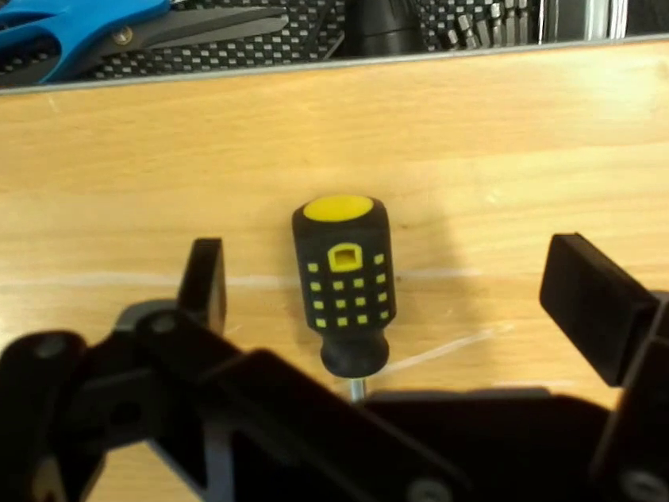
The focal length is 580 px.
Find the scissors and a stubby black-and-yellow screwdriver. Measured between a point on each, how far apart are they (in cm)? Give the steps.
Scissors: at (66, 12), depth: about 33.6 cm
Stubby black-and-yellow screwdriver: at (341, 222), depth: about 23.3 cm
Gap across the image: about 19.7 cm
Depth gap = 33.6 - 23.3 = 10.3 cm
Total distance = sqrt(gap across the image^2 + depth gap^2) = sqrt(19.7^2 + 10.3^2) = 22.2 cm
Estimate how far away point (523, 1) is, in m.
0.344
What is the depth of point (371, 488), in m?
0.069
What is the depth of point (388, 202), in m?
0.260
